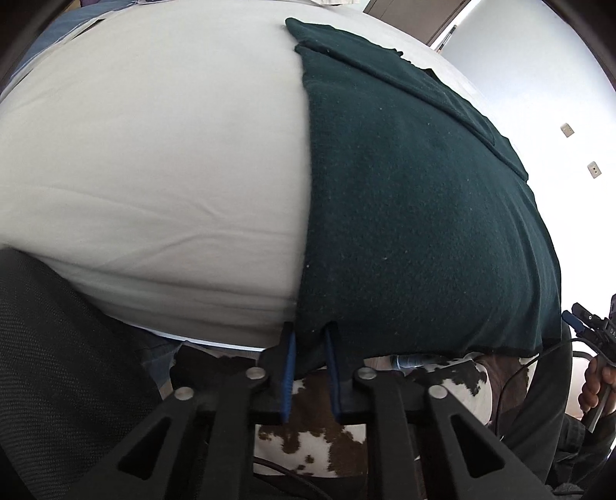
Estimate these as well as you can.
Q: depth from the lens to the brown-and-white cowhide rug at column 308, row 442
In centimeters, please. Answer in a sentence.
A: The brown-and-white cowhide rug at column 308, row 442 sits 12.2 centimeters from the camera.
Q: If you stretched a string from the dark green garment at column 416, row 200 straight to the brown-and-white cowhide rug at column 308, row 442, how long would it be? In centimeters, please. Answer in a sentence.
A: The real-world distance between the dark green garment at column 416, row 200 and the brown-and-white cowhide rug at column 308, row 442 is approximately 16.6 centimeters.
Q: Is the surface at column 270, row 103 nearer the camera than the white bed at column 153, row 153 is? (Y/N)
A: N.
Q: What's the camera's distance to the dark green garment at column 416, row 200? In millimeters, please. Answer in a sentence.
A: Looking through the camera, the dark green garment at column 416, row 200 is about 132 millimeters away.
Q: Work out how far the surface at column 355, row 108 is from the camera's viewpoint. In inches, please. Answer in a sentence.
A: The estimated depth of the surface at column 355, row 108 from the camera is 5.6 inches.
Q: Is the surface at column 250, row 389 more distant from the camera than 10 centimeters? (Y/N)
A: N.
